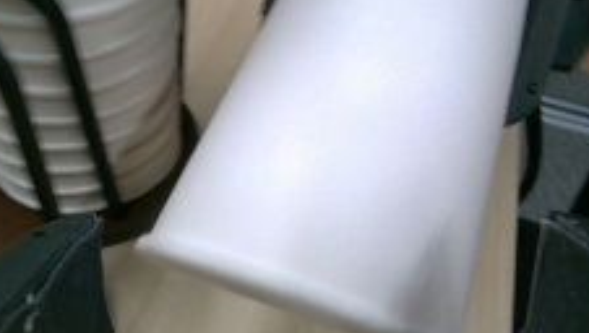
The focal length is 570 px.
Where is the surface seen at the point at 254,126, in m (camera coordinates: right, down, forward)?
(-0.008, -0.008, 0.114)

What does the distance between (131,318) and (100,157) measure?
0.222 ft

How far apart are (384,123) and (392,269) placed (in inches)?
1.12

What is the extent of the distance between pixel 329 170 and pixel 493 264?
0.191 meters

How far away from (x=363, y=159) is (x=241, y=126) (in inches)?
1.02

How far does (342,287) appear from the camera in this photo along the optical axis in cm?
9.9

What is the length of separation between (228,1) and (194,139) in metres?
0.132

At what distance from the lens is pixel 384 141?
0.363 ft

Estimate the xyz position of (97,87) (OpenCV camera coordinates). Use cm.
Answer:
(-6.7, -2.7, 19.0)

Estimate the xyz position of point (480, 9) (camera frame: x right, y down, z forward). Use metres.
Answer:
(0.041, -0.035, 0.131)

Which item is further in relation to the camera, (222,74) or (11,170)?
(222,74)

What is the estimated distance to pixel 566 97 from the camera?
4.762 feet

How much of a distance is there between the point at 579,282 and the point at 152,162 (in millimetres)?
191

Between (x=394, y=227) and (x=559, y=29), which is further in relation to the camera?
(x=559, y=29)

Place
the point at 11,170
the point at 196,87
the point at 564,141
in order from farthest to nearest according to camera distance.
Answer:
the point at 564,141, the point at 196,87, the point at 11,170

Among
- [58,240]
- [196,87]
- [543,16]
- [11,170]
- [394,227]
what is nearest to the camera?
[58,240]

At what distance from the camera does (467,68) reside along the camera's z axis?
12.5 centimetres

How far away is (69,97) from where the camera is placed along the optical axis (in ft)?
0.615

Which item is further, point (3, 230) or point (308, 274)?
point (3, 230)

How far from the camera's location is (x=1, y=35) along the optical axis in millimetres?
167

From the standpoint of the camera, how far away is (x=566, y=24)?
0.501ft

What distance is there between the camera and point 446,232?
112 mm

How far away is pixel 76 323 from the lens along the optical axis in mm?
82
